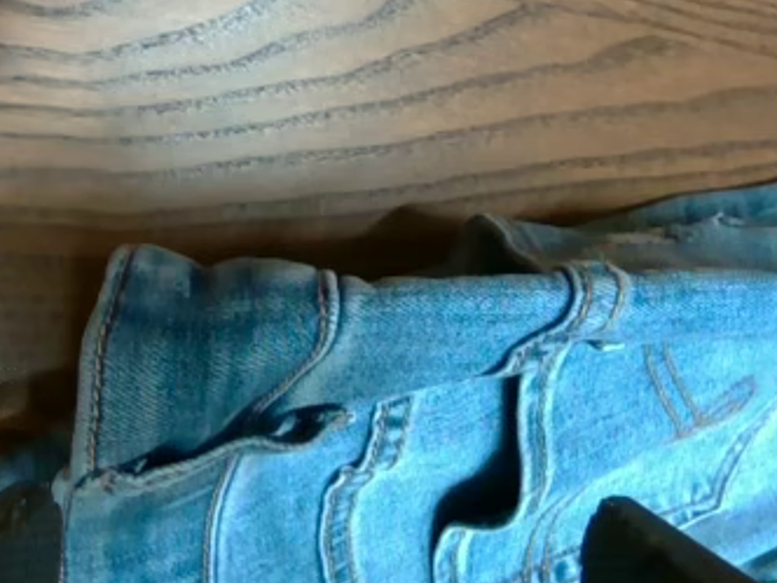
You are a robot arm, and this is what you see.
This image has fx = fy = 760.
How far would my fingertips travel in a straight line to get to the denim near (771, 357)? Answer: Around 219 mm, I'd say.
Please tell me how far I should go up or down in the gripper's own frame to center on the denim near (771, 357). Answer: Shift 71 mm down.
